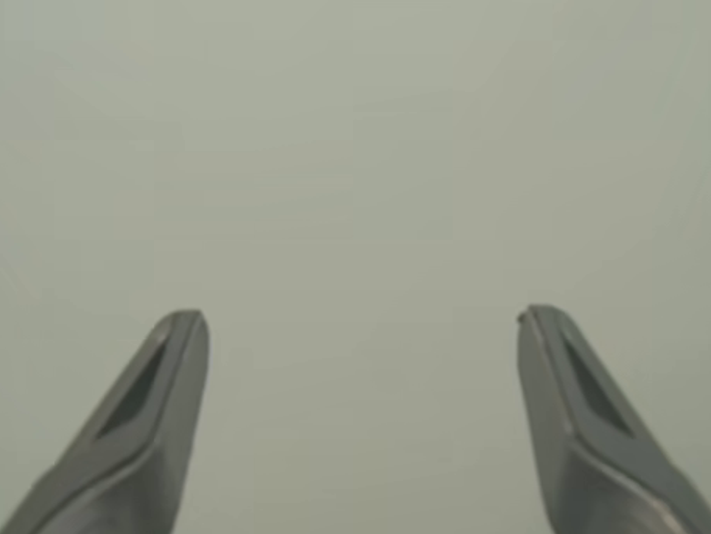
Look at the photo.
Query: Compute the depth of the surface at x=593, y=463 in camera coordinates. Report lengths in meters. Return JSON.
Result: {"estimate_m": 0.081}
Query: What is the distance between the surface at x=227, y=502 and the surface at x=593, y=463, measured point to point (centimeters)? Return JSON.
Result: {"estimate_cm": 77.7}
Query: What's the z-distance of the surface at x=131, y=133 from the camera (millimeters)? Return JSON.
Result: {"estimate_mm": 713}
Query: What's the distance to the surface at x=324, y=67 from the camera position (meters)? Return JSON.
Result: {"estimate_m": 0.685}
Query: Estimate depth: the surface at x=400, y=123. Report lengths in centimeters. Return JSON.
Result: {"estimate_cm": 69.4}
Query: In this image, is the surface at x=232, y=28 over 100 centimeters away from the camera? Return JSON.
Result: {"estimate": false}
